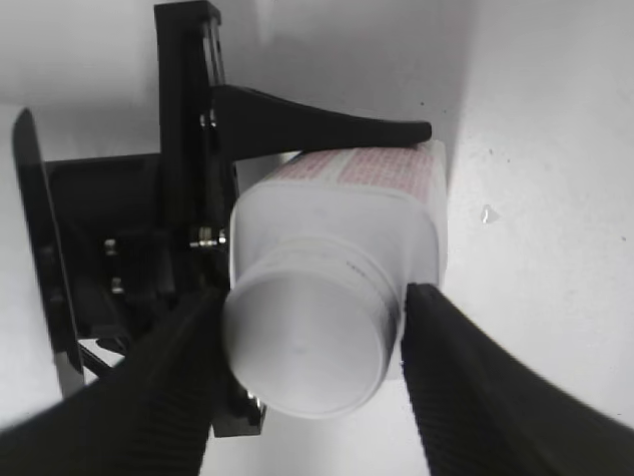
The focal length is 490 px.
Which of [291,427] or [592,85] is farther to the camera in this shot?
[291,427]

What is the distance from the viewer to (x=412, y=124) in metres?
0.164

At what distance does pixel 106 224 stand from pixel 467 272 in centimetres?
15.0

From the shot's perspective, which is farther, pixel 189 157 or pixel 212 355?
pixel 189 157

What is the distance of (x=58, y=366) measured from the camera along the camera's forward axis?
11.0cm

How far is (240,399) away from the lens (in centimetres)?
19.8

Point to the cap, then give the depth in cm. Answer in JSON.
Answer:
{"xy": [308, 343], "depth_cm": 10.4}

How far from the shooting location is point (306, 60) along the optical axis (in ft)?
0.653

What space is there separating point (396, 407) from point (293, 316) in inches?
7.24

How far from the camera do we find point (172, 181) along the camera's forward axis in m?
0.157

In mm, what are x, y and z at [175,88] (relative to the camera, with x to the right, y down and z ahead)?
(-46, -49, 160)

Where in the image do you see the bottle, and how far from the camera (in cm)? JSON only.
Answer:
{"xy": [348, 211], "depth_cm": 12.0}

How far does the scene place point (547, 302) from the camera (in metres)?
0.217

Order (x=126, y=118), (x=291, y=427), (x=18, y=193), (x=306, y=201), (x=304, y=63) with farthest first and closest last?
(x=291, y=427) → (x=126, y=118) → (x=304, y=63) → (x=306, y=201) → (x=18, y=193)

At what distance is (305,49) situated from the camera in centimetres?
19.7

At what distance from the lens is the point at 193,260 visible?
158mm

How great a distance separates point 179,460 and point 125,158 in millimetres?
106

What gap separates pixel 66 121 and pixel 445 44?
0.185 metres

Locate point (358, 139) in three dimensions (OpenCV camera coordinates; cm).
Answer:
(1.3, -3.2, 15.9)
